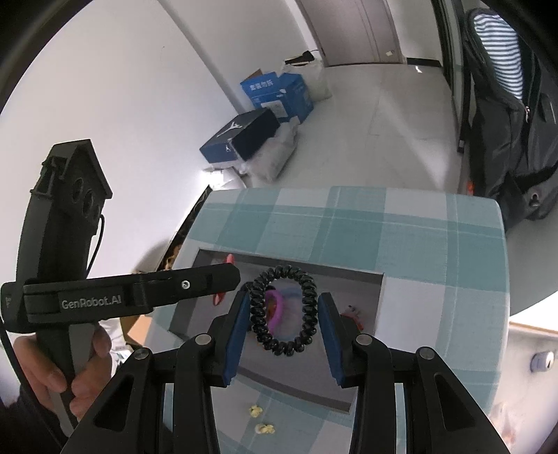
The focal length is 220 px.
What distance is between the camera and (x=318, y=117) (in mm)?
1157

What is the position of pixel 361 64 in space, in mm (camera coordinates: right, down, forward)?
(760, -1758, 1490)

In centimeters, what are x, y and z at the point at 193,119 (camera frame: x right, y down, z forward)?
(-46.6, -62.3, 89.4)

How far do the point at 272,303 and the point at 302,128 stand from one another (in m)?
1.201

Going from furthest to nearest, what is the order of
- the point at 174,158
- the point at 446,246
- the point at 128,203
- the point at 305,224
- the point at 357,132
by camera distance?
the point at 357,132
the point at 174,158
the point at 128,203
the point at 305,224
the point at 446,246

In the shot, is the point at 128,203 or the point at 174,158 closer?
the point at 128,203

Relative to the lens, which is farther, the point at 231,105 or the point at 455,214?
the point at 231,105

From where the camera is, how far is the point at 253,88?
1.041 meters

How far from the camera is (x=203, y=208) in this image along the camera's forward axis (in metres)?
0.355

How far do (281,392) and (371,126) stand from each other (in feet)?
3.870

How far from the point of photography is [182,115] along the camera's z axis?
0.838 meters

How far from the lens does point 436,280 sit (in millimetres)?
163

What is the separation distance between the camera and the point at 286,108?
109.6 centimetres

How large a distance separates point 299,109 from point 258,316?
1322 mm

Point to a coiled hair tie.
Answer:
(284, 311)

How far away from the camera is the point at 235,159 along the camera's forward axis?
91.3cm

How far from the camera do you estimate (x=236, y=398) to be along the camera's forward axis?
0.597 feet

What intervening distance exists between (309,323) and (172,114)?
3.590ft
